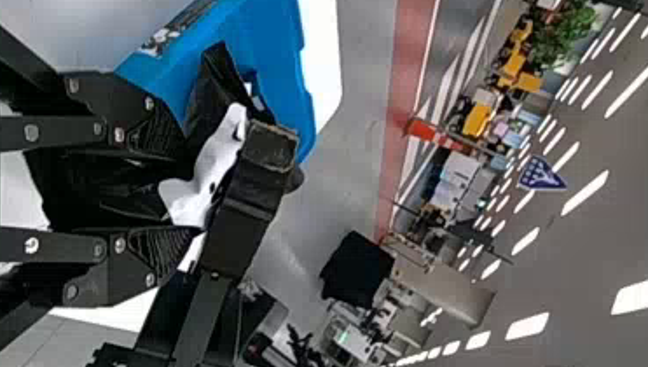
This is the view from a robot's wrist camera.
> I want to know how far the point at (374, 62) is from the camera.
3.10 m
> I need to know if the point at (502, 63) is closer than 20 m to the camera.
yes
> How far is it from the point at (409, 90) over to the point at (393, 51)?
1.08 m
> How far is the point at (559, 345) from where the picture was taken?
4.06 m
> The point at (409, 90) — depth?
4.38 m
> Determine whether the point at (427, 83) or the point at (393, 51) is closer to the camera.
the point at (393, 51)
